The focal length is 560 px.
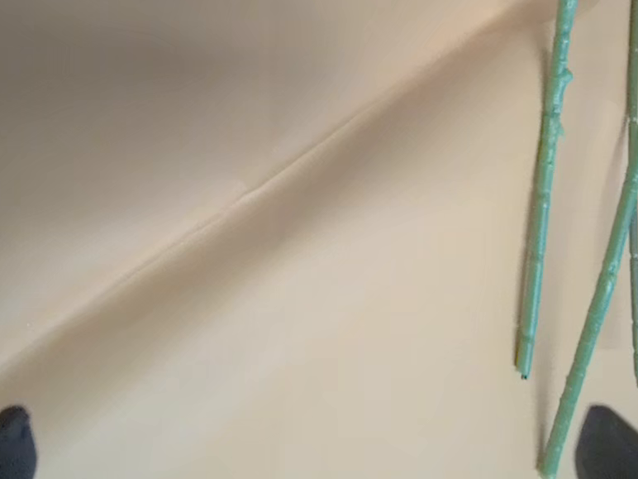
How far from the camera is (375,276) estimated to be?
0.599 feet

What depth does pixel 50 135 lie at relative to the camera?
131 millimetres

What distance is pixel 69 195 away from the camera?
0.136 meters

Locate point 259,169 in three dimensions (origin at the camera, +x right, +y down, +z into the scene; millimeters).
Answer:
(-17, -20, 156)

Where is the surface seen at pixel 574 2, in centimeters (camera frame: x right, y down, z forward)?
(9.3, -8.1, 19.3)

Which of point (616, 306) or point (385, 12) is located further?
point (616, 306)

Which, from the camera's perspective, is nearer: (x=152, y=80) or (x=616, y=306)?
(x=152, y=80)

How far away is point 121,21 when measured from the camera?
13.0 cm

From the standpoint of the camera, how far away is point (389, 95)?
16.8 centimetres

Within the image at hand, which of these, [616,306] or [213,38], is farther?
[616,306]

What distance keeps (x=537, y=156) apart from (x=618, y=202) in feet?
0.171

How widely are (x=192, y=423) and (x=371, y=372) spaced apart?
0.058 m

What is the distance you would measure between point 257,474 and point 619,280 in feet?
0.538

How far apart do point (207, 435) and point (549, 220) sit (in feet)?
0.459

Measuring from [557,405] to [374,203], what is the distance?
12.4 centimetres

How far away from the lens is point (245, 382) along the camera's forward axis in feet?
0.561

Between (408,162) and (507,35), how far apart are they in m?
0.055

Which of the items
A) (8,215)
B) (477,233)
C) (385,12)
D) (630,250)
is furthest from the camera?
(630,250)

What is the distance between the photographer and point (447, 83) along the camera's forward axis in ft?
0.579

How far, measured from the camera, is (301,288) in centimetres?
17.2

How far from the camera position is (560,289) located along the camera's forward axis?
227 mm

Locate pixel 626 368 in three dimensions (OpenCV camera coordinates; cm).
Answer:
(13.3, 4.9, 25.7)

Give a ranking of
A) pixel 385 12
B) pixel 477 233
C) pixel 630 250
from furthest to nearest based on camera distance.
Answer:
pixel 630 250
pixel 477 233
pixel 385 12
